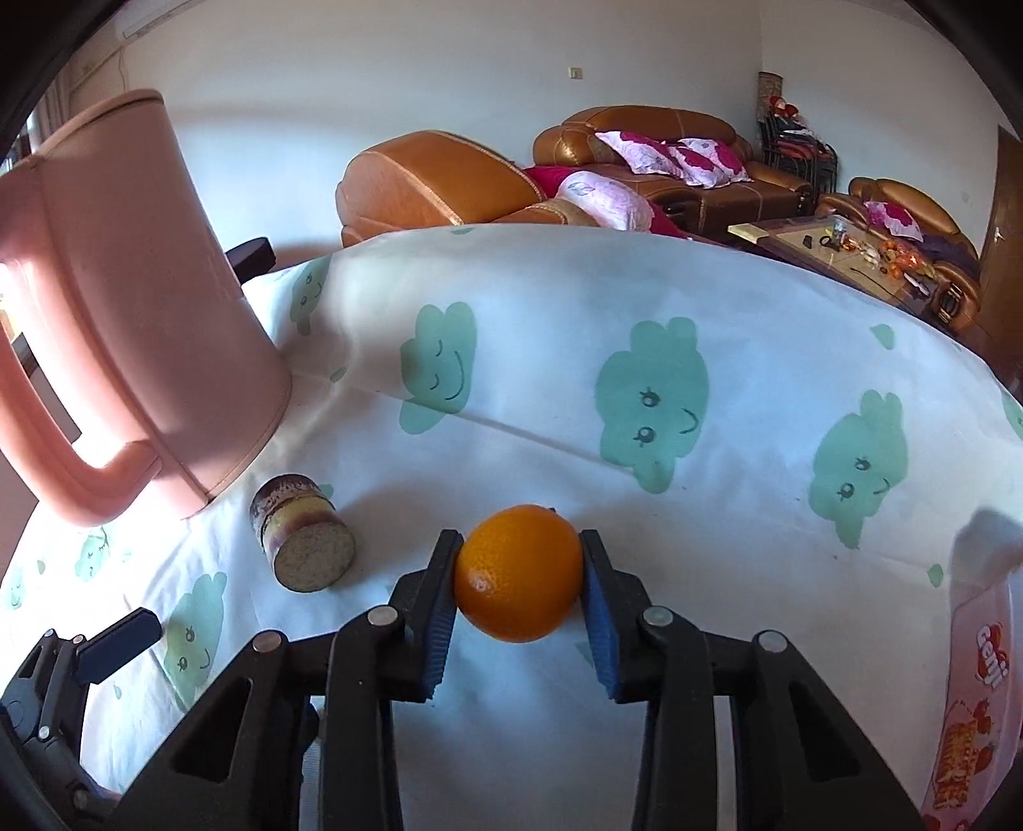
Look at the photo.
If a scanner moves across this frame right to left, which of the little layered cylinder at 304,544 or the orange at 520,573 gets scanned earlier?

the orange

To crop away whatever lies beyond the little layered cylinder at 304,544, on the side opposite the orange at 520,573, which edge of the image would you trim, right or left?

left

